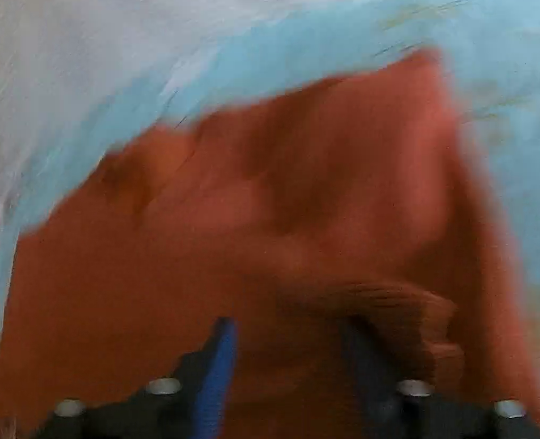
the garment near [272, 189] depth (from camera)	18 centimetres
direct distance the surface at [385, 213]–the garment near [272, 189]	7 centimetres
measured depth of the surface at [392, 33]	21 centimetres
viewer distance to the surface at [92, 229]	27 centimetres
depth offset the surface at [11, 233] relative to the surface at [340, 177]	29 centimetres
